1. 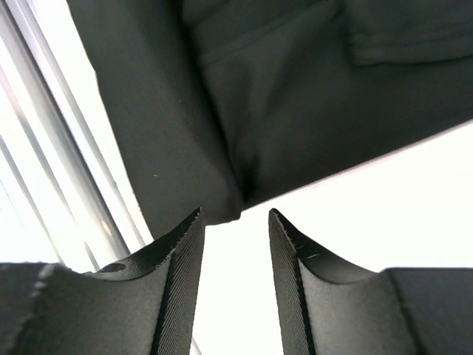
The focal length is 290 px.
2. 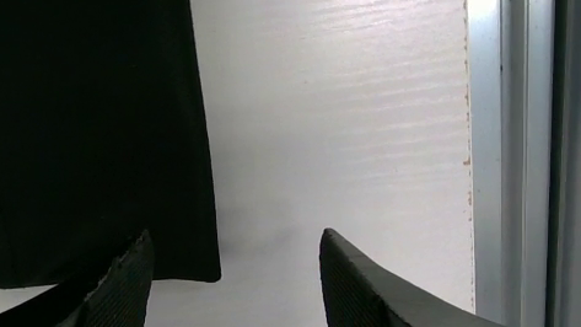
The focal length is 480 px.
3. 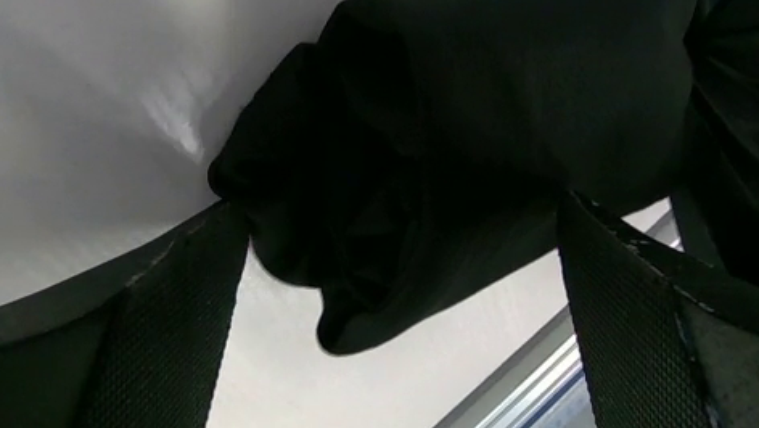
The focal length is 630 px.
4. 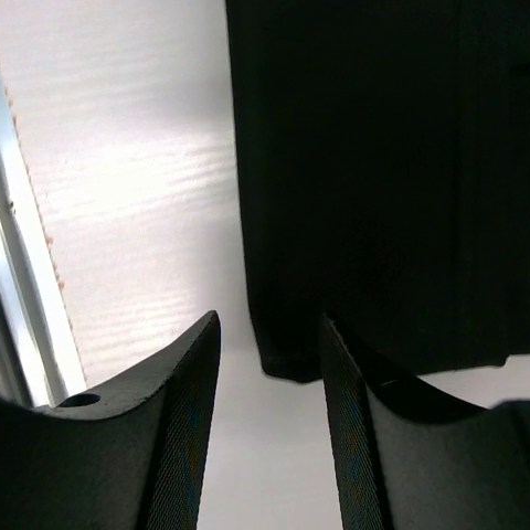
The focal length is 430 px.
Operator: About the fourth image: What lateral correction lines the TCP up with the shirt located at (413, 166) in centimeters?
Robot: Best guess: 5.5 centimeters right.
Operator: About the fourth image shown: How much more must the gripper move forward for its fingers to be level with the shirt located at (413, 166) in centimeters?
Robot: Roughly 4.6 centimeters.
